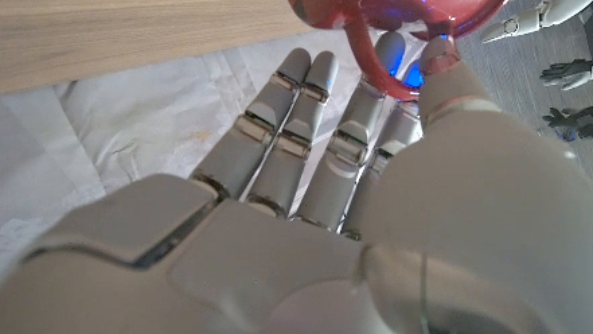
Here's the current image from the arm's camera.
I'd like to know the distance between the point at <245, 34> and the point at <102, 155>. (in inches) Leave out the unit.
10.3
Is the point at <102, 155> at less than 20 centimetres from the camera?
nope
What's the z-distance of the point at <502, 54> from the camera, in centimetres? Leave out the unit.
183.0
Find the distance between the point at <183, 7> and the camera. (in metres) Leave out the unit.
0.332
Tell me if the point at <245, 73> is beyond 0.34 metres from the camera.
yep
